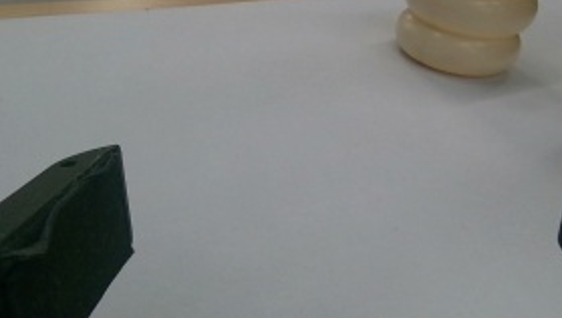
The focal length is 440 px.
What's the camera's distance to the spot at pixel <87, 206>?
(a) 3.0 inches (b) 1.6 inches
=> (a) 3.0 inches
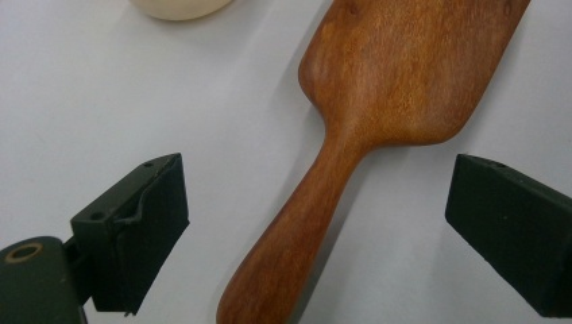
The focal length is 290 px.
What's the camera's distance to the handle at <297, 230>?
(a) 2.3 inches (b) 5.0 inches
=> (b) 5.0 inches
